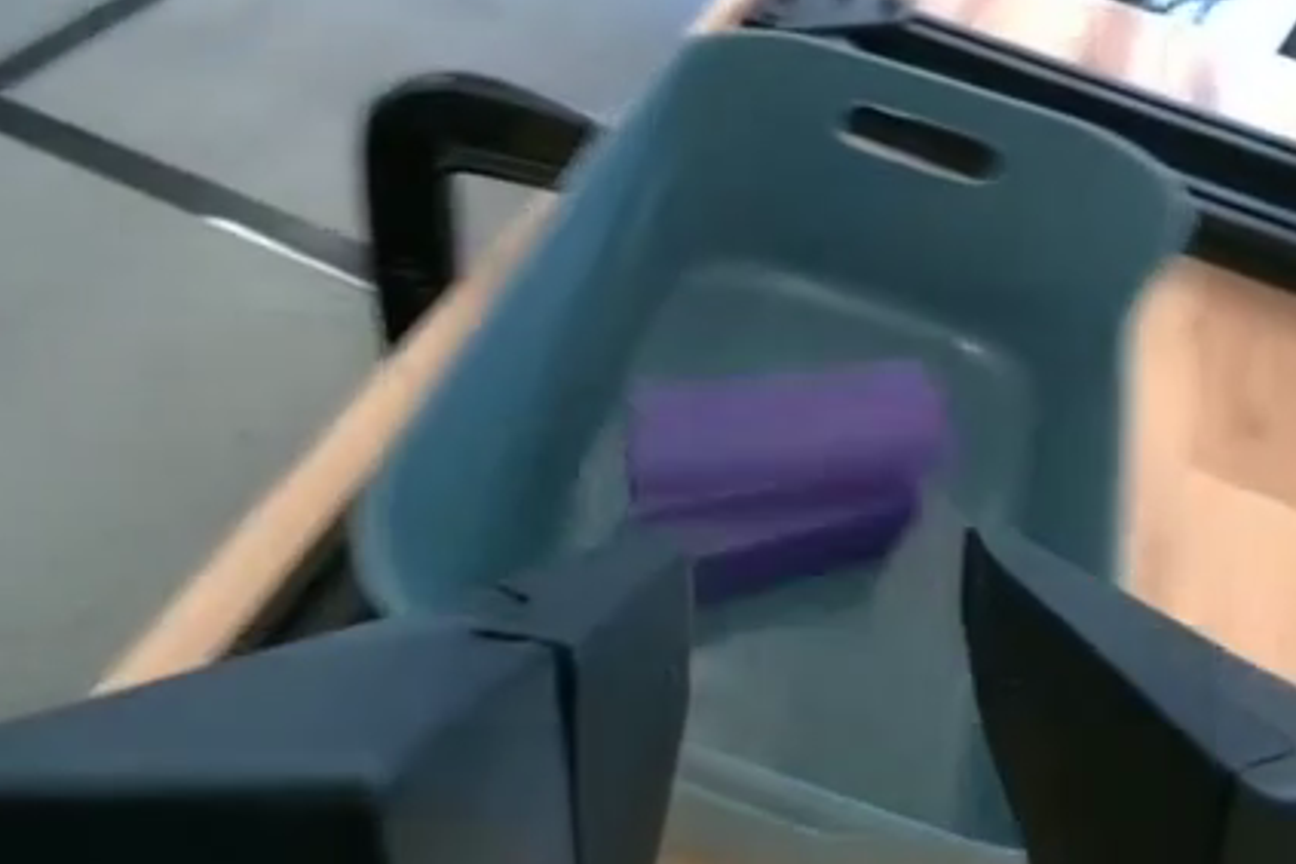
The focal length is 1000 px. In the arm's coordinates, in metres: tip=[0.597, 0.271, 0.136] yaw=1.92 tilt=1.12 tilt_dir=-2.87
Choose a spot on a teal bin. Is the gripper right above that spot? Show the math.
Teal bin: pixel (804, 228)
Where the gripper would land: (752, 779)
Gap right in the picture ≈ 0.022 m
Gap up in the picture ≈ 0.184 m
Picture right, in the arm's axes = (cos(yaw), sin(yaw)) = (cos(1.92), sin(1.92)) = (-0.342, 0.940)
Picture up, in the arm's axes = (-sin(yaw), cos(yaw)) = (-0.940, -0.342)
Move = gap right × picture right + gap up × picture up = 0.022 × (-0.342, 0.940) + 0.184 × (-0.940, -0.342) = (-0.180, -0.042) m
New position = tip + move = (0.597, 0.271) + (-0.180, -0.042) = (0.417, 0.229) m
Length of the move = √((-0.180)² + (-0.042)²) = 0.185 m
Lined up (within 0.02 m)? 0.185 ≥ 0.02, so no
